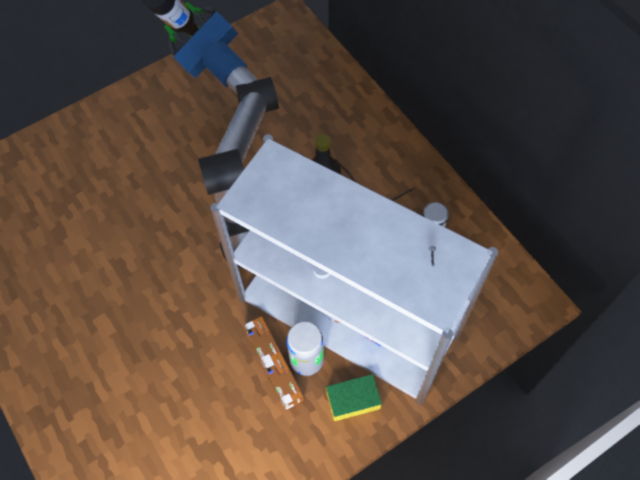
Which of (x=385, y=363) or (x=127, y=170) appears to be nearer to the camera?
(x=385, y=363)

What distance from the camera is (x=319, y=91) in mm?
1873

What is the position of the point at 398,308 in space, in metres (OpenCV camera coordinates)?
(0.125, 0.109, 1.168)

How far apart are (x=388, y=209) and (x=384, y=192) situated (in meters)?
0.500

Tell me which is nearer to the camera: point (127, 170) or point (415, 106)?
point (127, 170)

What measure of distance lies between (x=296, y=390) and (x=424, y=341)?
303 millimetres

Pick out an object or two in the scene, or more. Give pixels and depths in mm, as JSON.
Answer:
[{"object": "bottle", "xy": [174, 15], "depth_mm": 1583}, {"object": "box", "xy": [274, 362], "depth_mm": 1512}]

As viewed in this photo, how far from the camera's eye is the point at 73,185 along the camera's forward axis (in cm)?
175.8

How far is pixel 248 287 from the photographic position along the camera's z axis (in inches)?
63.56

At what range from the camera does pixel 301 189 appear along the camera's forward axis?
1261 millimetres

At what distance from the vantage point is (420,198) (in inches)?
67.99

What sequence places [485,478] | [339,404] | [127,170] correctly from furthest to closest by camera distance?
1. [485,478]
2. [127,170]
3. [339,404]

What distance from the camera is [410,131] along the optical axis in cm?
181.3

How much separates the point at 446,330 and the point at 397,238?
176 mm

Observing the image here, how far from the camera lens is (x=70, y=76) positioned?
309.3 centimetres

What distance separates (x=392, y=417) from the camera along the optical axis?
4.910ft

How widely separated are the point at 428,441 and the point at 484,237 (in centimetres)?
97.3

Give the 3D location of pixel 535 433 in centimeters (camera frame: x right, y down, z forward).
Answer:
(70.7, 63.4, 239.5)
